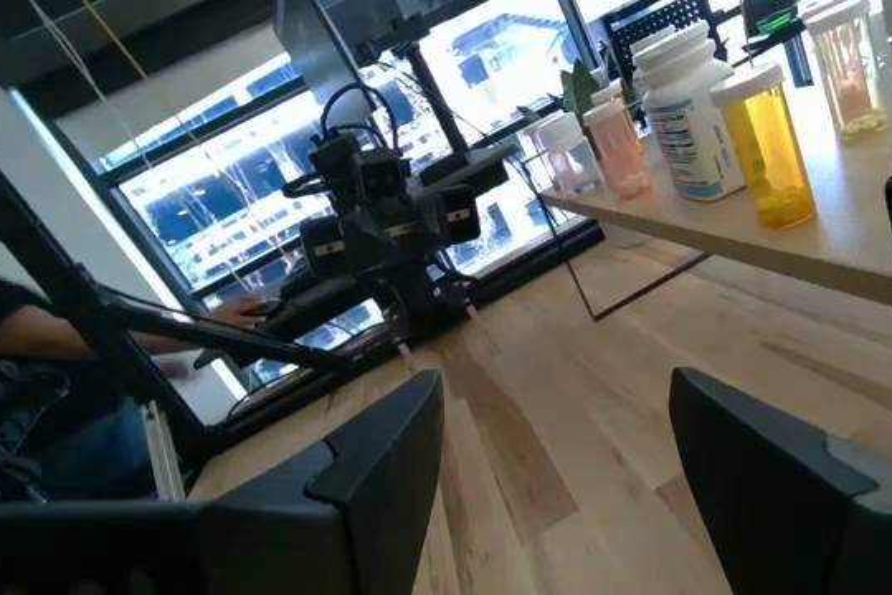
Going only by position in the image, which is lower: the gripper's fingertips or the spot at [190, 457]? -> the spot at [190, 457]
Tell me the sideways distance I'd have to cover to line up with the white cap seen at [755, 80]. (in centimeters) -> 7.9 cm right
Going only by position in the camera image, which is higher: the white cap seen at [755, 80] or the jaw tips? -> the white cap seen at [755, 80]
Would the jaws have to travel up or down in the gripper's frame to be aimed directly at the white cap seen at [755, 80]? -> up
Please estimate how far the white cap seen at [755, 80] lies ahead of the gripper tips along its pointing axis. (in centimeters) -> 11.8 cm
